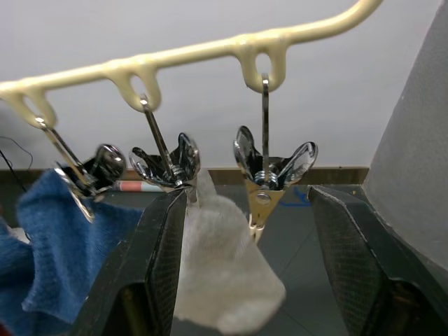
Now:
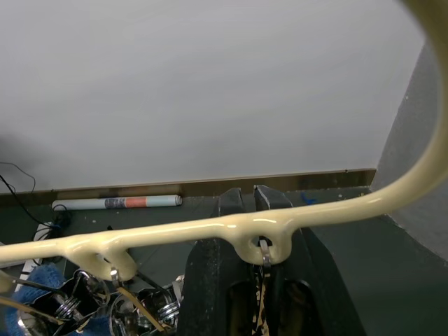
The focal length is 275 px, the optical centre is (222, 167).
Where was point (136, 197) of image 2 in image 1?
[132, 181]
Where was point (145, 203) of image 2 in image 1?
[141, 187]
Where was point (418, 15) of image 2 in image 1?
out of view
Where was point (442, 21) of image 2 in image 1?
moved
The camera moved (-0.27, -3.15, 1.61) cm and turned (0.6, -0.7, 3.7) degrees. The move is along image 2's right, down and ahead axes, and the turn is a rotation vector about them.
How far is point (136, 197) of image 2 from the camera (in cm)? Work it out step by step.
Same point in image 1: (132, 181)
Lens distortion: small
Corrected for the turn = (132, 181) rotated by (-0.6, 0.7, -3.7) degrees = (137, 189)
Shift in y = 189 − 197 = -8 px, too small to triangulate
Estimated depth ≈ 109.3 cm
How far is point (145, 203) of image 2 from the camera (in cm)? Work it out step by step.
Same point in image 1: (141, 187)
Lens distortion: small
Corrected for the turn = (141, 187) rotated by (-0.6, 0.7, -3.7) degrees = (146, 195)
Shift in y = 195 − 203 = -8 px, too small to triangulate
Estimated depth ≈ 106.8 cm
